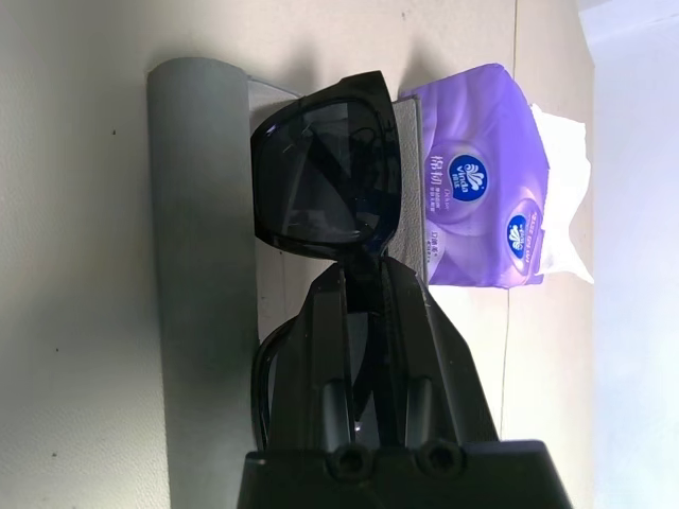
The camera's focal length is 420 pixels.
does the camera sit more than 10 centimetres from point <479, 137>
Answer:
Yes.
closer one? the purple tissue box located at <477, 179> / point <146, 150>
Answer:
Point <146, 150>.
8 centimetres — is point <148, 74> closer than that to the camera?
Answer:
No.
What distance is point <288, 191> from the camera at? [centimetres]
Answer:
Around 13.4 centimetres.
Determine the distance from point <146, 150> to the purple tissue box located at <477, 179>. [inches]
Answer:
Around 6.7 inches.
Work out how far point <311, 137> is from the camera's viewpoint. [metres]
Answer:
Around 0.134 metres.
